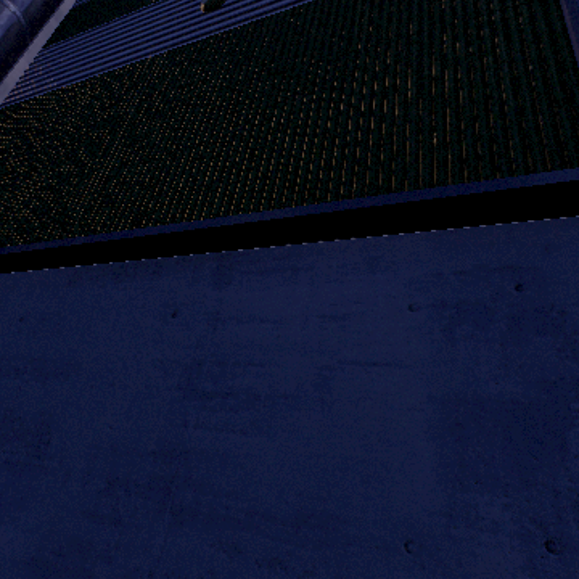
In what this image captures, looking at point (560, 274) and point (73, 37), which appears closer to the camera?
point (560, 274)

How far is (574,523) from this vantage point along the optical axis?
212cm

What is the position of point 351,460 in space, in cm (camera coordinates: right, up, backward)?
(26, -74, -252)

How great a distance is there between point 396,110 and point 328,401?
2059mm

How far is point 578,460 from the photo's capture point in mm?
2205

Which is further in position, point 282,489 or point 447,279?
point 447,279

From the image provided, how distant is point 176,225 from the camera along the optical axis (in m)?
3.43

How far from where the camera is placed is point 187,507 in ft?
8.88

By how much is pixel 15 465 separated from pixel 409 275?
8.70 ft

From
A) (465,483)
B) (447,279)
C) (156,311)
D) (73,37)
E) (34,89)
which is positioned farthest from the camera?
(73,37)

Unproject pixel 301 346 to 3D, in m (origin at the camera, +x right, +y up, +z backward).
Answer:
(0.05, -0.28, -2.90)

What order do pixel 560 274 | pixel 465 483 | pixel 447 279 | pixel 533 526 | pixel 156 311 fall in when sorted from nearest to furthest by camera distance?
pixel 533 526
pixel 465 483
pixel 560 274
pixel 447 279
pixel 156 311

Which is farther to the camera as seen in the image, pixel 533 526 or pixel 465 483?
pixel 465 483

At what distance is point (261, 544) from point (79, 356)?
1.80 m

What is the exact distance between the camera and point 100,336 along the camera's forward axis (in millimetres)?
3554

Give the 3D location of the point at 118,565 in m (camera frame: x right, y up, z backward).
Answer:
(-0.85, -1.31, -2.70)

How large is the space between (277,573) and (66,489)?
1.36 meters

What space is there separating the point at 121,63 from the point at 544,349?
5643 millimetres

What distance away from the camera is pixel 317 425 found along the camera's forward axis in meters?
2.66

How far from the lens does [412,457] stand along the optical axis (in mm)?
2429

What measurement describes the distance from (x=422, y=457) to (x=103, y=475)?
5.65 ft

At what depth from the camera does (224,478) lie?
271cm

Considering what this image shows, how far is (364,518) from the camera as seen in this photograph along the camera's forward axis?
239 cm
